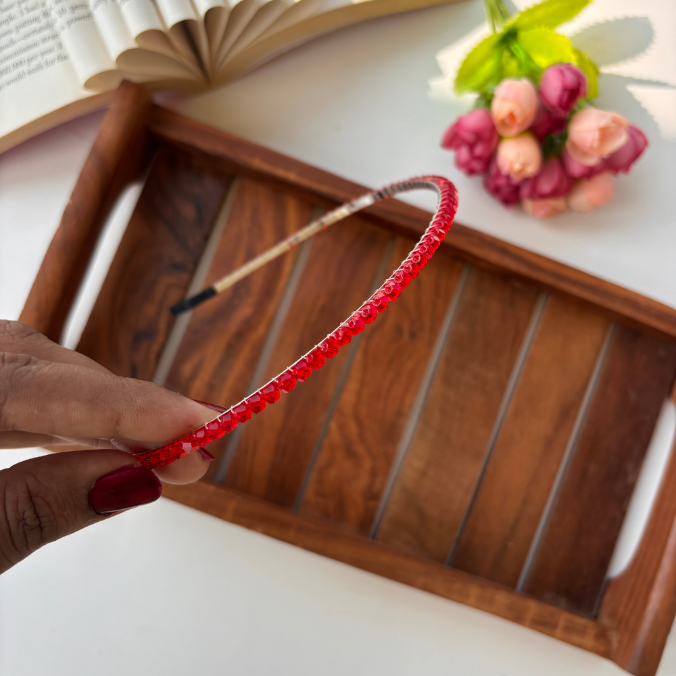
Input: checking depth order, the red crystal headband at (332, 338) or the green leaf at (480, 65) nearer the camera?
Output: Going with the red crystal headband.
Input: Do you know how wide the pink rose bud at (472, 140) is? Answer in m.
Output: Something like 0.029 m.
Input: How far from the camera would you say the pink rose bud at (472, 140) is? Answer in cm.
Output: I'd say 36.2 cm.
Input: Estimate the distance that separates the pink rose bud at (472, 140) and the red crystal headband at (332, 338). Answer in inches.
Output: approx 5.7 in
